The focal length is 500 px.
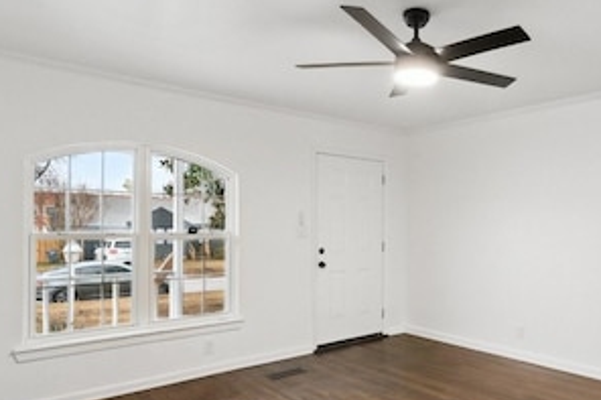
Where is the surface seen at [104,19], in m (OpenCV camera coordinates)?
(-1.07, -1.05, 3.35)

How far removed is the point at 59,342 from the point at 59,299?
33cm

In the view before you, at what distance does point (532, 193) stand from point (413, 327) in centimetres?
241

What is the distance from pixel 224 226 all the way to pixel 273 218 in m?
0.47

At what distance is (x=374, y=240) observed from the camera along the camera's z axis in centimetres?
601

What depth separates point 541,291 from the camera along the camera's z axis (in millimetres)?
4481

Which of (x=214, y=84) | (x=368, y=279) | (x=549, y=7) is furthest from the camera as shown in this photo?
(x=368, y=279)

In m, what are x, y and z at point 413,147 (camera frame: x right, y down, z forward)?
(1.47, -0.66, 6.17)

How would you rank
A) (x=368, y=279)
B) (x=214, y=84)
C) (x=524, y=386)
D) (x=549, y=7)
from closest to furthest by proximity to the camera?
(x=549, y=7)
(x=524, y=386)
(x=214, y=84)
(x=368, y=279)

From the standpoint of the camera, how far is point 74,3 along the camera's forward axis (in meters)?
3.16

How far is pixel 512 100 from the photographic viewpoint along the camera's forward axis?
444 centimetres

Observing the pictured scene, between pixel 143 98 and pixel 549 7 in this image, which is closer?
pixel 549 7

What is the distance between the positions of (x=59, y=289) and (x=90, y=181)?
869mm

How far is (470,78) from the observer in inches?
113

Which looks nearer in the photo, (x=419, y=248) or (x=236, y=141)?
(x=236, y=141)

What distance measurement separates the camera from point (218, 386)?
4.53 meters

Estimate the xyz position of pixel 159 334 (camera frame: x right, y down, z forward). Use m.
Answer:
(-1.11, 1.15, 4.66)

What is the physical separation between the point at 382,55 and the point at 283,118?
192 cm

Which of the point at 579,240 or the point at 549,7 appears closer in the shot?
the point at 549,7

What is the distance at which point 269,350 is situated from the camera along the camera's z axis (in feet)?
17.1

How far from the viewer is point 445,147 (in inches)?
223

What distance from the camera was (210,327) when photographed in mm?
4893

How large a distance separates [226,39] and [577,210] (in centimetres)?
326
